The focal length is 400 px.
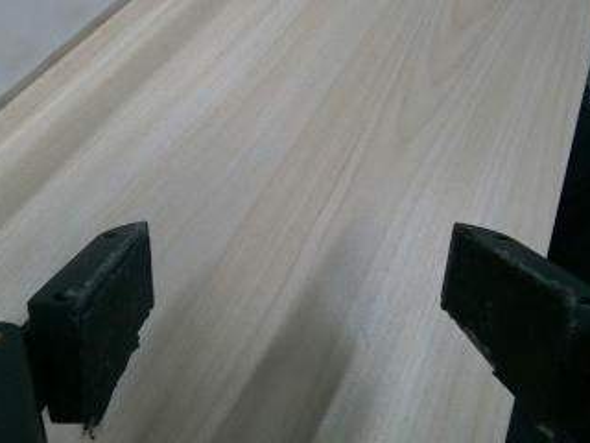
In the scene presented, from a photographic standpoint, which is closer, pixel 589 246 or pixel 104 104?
pixel 104 104

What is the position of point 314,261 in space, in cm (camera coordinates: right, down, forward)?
(0.6, 1.4, 13.9)

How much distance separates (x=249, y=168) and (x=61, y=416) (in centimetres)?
10.0

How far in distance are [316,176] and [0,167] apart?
10.8cm

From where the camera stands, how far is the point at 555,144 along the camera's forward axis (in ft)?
0.625

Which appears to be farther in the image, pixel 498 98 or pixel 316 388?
pixel 498 98

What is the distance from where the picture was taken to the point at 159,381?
11.3 centimetres

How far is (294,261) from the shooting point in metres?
0.137

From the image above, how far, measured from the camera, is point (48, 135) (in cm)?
13.1

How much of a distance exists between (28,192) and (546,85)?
0.759 ft

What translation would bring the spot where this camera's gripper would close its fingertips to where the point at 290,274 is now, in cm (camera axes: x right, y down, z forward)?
(-0.2, 1.0, 2.1)

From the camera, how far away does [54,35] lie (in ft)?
0.434

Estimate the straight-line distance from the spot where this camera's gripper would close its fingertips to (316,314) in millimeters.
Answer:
30

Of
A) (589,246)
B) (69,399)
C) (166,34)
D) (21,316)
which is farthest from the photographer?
(589,246)

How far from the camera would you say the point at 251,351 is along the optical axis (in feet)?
0.403

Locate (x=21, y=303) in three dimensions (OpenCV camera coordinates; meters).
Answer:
(-0.080, 0.024, 0.110)

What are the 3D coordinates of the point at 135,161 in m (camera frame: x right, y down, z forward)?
(-0.056, -0.021, 0.136)

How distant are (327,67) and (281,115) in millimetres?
35

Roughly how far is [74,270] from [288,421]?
80mm

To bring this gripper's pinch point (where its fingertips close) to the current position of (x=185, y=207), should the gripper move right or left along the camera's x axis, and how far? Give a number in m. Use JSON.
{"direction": "left", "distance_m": 0.038}

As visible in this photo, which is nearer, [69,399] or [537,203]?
[69,399]

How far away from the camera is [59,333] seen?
0.198 ft

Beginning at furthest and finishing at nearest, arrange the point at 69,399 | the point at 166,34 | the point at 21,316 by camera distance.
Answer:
the point at 166,34, the point at 21,316, the point at 69,399

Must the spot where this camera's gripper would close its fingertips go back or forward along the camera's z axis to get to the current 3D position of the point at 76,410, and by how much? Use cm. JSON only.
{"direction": "back", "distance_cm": 5.1}

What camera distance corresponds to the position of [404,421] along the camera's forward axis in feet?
0.416

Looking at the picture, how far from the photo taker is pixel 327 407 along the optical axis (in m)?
0.122

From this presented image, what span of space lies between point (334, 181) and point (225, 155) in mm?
42
